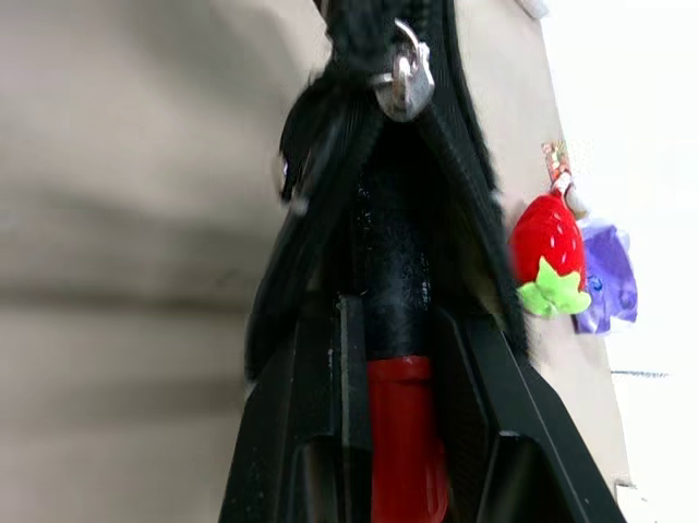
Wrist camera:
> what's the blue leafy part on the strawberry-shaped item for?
It's light green, not blue; purpose unclear.
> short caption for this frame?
Gripper at an open black zippered pouch
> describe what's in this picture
A black gripper is up against an open black zippered pouch with a red and black cylindrical object in the middle, and a strawberry-shaped item and a purple item lie off to the right on a pale surface.
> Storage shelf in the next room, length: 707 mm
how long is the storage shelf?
The storage shelf is 707 mm long.
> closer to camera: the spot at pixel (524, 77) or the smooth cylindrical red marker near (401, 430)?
The smooth cylindrical red marker near (401, 430).
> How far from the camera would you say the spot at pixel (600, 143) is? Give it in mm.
Roughly 609 millimetres.
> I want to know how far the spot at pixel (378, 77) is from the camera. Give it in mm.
Roughly 66 millimetres.
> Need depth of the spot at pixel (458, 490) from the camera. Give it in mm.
Roughly 69 millimetres.
